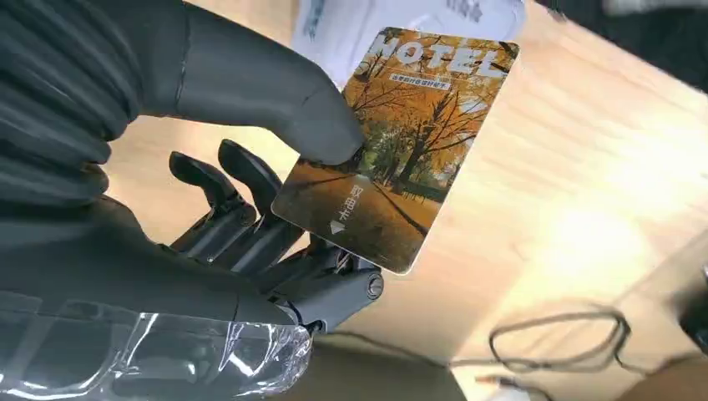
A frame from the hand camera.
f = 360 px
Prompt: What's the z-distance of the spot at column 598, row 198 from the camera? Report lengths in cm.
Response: 29.8 centimeters from the camera.

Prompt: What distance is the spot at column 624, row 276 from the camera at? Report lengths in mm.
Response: The depth is 355 millimeters.

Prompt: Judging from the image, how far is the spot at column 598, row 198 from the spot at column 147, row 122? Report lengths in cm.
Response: 35.5 centimeters

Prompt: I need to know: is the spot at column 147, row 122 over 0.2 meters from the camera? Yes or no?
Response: Yes

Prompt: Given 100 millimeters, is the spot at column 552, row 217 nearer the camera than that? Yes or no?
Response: No

